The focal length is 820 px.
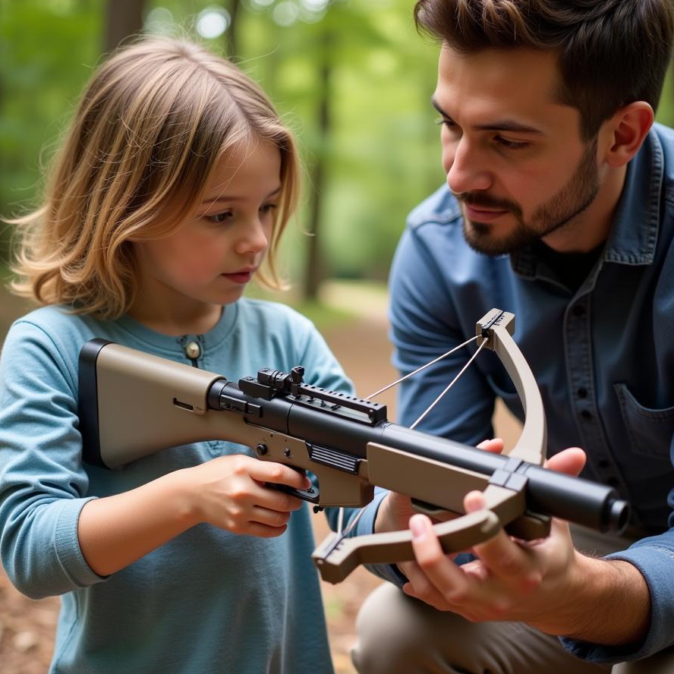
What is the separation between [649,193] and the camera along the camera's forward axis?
2259 mm

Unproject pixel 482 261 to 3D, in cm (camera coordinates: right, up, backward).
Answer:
(43, 23, -246)

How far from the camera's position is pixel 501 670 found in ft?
7.45

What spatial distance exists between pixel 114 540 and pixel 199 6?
13.6 meters

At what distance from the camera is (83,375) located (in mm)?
1870

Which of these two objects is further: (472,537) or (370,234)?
(370,234)

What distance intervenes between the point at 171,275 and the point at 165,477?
0.51 metres

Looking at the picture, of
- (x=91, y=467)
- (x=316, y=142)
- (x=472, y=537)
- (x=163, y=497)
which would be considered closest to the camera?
(x=472, y=537)

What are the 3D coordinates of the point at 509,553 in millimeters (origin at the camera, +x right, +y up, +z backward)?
(276, -347, -1324)

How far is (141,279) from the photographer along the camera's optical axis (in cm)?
203

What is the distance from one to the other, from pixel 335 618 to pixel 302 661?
1.44 metres

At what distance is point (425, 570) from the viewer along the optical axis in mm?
1309

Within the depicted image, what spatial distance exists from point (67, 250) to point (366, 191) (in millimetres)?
19157

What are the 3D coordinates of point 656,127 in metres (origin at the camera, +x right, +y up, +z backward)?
(0.95, 0.62, -2.47)

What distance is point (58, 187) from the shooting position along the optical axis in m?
2.09

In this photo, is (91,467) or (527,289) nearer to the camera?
(91,467)

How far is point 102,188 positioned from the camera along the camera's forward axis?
6.45 ft

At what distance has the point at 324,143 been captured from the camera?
13640 mm

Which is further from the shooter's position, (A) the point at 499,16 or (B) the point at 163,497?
(A) the point at 499,16

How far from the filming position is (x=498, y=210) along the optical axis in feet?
7.17

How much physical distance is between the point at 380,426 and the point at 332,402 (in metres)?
0.13

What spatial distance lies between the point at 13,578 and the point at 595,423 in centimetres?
155

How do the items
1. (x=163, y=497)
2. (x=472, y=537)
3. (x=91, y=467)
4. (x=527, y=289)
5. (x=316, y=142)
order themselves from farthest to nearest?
(x=316, y=142) > (x=527, y=289) > (x=91, y=467) > (x=163, y=497) > (x=472, y=537)
